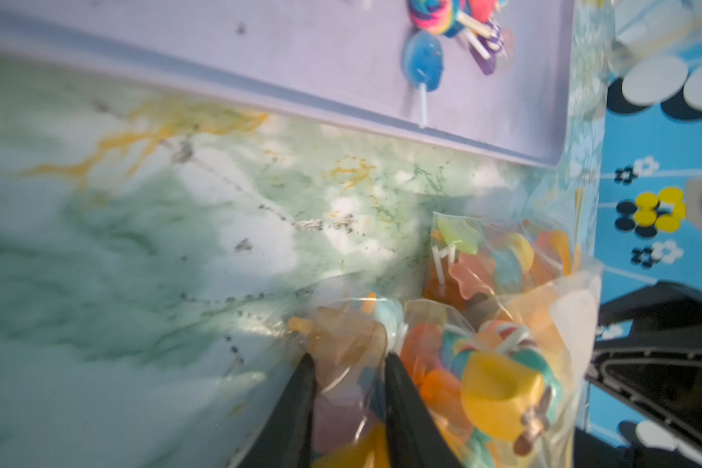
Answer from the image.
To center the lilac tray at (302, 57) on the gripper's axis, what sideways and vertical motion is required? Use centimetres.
left 1.4 centimetres, up 9.4 centimetres
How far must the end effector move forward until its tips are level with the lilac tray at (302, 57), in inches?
1.5 inches
